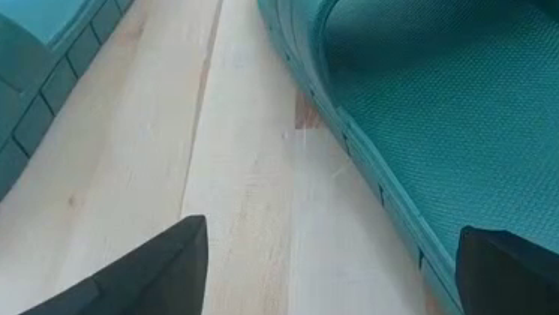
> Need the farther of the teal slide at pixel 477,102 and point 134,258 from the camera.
The teal slide at pixel 477,102
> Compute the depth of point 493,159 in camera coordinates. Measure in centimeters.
About 15.5 cm
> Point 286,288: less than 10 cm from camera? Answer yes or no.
No
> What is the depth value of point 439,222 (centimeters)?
About 14.7 cm
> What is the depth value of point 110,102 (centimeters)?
About 23.7 cm
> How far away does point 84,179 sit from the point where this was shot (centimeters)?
About 21.0 cm
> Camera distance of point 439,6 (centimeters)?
About 19.8 cm
